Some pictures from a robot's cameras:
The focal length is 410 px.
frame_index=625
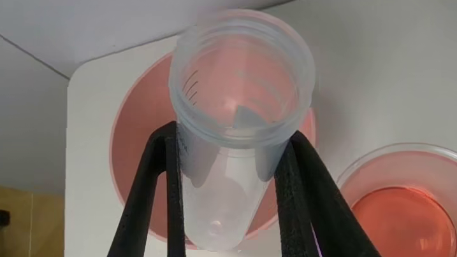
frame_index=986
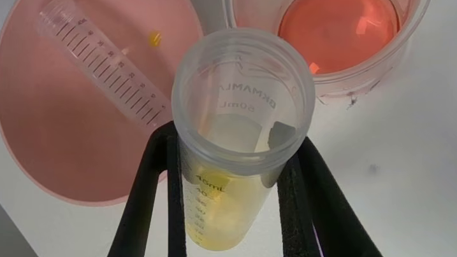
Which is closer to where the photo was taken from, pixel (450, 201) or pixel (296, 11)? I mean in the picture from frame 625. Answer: Pixel (450, 201)
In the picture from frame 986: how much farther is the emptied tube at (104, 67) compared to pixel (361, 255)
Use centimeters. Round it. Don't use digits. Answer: Eighteen centimetres
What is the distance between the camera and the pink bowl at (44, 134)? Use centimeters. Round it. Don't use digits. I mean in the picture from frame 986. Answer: Twenty-seven centimetres
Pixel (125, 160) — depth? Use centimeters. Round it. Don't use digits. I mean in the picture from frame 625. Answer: Thirty-one centimetres
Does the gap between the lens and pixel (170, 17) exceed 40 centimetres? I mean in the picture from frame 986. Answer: No
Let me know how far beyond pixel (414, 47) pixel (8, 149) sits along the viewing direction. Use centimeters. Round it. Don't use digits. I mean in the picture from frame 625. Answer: Thirty-two centimetres
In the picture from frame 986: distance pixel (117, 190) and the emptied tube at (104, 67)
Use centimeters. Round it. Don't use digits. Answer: Eight centimetres
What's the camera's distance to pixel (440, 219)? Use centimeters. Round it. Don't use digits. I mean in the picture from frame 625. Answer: Twenty-nine centimetres
